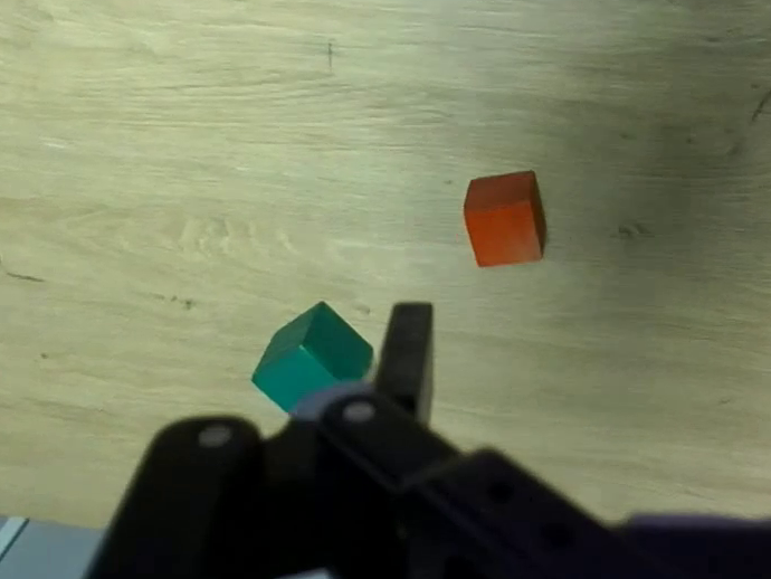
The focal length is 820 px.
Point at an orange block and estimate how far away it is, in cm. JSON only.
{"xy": [505, 222], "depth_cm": 47.2}
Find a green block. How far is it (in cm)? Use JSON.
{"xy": [312, 353], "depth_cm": 53.2}
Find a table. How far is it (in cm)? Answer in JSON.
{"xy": [152, 82], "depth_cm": 48.2}
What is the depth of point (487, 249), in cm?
48.4
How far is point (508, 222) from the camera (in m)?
0.472
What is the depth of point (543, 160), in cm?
48.4
